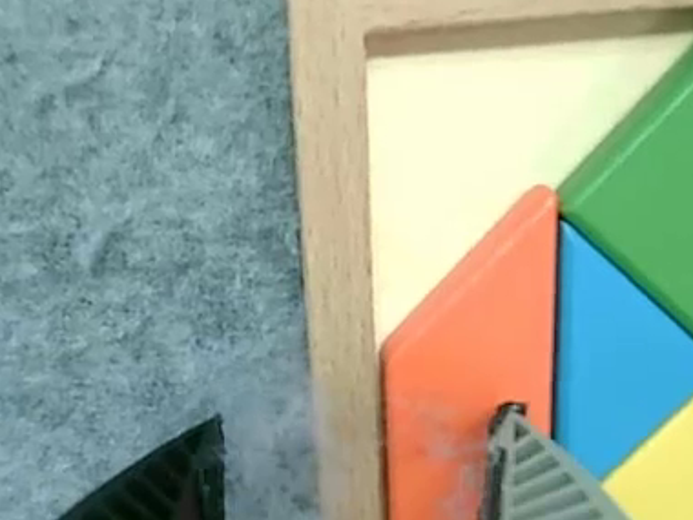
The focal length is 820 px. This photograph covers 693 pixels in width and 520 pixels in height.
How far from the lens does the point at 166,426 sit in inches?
5.18

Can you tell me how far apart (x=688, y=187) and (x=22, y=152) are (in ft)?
0.314

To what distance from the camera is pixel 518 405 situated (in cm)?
12.5

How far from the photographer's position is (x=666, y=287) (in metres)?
0.124

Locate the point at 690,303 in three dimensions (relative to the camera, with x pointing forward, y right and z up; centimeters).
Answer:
(12.5, 5.0, -0.7)

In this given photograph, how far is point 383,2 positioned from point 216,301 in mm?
50

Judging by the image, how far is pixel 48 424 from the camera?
130mm

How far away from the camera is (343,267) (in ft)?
0.398

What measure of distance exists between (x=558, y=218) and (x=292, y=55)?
1.74 inches

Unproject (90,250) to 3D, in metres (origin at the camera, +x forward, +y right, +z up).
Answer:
(0.124, -0.039, 0.002)

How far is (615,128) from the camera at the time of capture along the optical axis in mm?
125

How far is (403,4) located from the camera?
0.113 m

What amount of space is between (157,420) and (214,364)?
1.4 cm

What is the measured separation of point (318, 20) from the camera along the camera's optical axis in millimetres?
113

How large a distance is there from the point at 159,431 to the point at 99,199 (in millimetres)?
39

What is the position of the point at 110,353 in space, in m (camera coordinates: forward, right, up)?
(0.128, -0.038, -0.015)

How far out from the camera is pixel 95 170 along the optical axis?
122 mm
